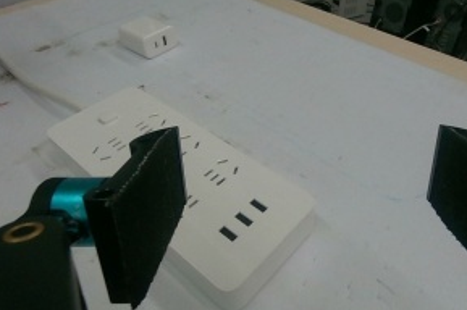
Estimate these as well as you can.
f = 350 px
### Does the plug adapter at 147,36 measure wider than 100 mm across?
(a) Yes (b) No
(b) No

### Which is nearer in depth, the long white power strip or the plug adapter at 147,36?
(a) the long white power strip (b) the plug adapter
(a) the long white power strip

